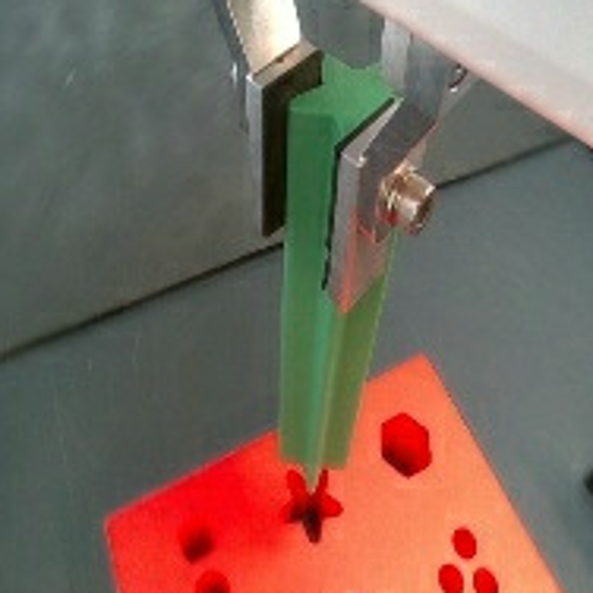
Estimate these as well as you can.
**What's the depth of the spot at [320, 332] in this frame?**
Depth: 16.9 cm.

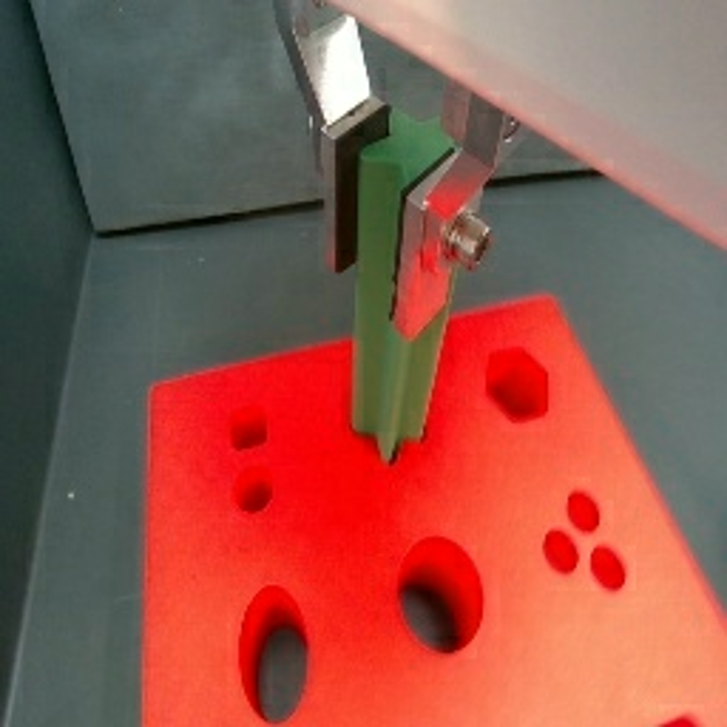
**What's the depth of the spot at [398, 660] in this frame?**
Depth: 17.5 cm.

